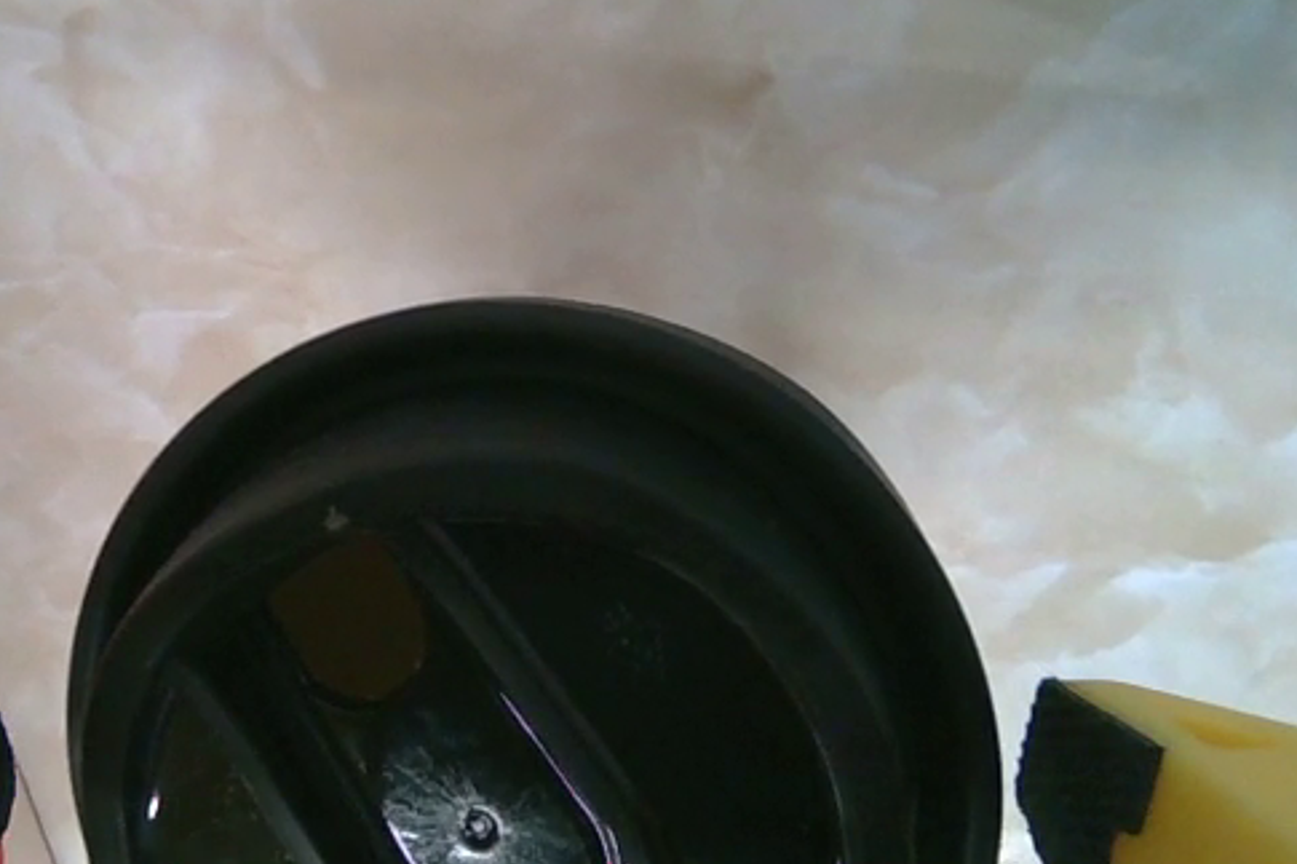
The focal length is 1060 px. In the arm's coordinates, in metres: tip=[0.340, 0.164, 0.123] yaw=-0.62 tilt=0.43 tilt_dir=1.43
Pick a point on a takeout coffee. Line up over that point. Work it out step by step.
Takeout coffee: pixel (538, 675)
Where the gripper would land: (518, 735)
Error right in the image ≈ 0.003 m
Error up in the image ≈ 0.008 m
Image right, in the arm's axes = (cos(yaw), sin(yaw)) = (cos(-0.62), sin(-0.62)) = (0.814, -0.581)
Image up, in the arm's axes = (-sin(yaw), cos(yaw)) = (0.581, 0.814)
Move = error right * image right + error up * image up = 0.003 * (0.814, -0.581) + 0.008 * (0.581, 0.814) = (0.007, 0.005) m
Goal = tip + move = (0.340, 0.164) + (0.007, 0.005) = (0.347, 0.169) m
Distance to move = sqrt(0.007^2 + 0.005^2) = 0.009 m
Lined up before moving (within 0.02 m)? 0.009 < 0.02, so yes
